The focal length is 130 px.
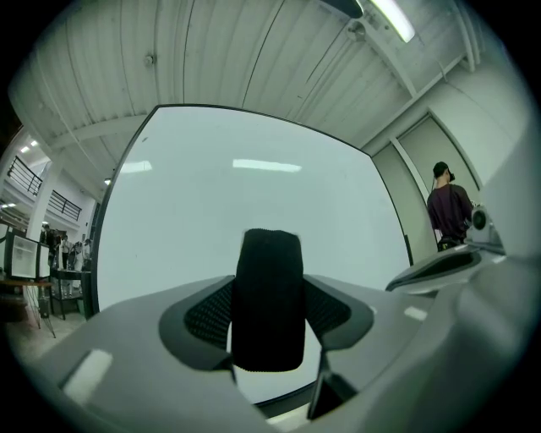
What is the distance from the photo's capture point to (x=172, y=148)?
239 millimetres

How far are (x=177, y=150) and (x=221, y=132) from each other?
12.8 cm

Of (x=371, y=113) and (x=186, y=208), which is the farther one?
(x=371, y=113)

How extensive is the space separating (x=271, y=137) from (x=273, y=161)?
0.107 m

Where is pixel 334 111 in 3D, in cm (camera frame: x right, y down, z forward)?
(81.6, -132.8, 125.5)

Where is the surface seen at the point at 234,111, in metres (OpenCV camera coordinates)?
(-0.121, -0.354, 0.355)

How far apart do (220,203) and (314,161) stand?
32.7 cm

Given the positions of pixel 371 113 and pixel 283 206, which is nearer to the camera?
pixel 283 206

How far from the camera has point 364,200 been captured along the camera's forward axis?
16.89 inches

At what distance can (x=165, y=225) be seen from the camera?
0.613ft

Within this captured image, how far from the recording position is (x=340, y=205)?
363mm

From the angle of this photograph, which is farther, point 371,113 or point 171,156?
point 371,113

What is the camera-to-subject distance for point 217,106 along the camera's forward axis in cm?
33.8

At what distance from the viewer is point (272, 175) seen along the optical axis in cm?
30.7

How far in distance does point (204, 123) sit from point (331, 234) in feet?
1.540

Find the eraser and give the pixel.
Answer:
[269,287]

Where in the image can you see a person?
(448, 211)

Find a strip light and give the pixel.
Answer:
[394, 17]

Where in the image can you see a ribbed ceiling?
(211, 51)

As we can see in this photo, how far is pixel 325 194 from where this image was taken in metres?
0.355

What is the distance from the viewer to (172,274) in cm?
16.6
